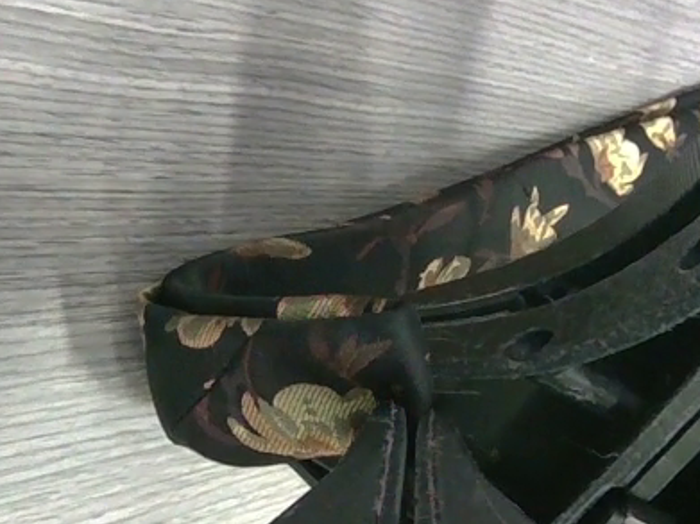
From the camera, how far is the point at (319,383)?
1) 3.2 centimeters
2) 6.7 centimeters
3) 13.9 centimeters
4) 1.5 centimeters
3) 13.9 centimeters
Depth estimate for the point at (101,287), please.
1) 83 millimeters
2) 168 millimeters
2) 168 millimeters
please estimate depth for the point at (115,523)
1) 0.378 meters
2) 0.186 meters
2) 0.186 meters
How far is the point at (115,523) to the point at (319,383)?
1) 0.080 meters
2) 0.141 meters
1) 0.080 meters
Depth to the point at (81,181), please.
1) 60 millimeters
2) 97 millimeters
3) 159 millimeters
3) 159 millimeters
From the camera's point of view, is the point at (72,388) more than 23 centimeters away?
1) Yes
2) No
2) No
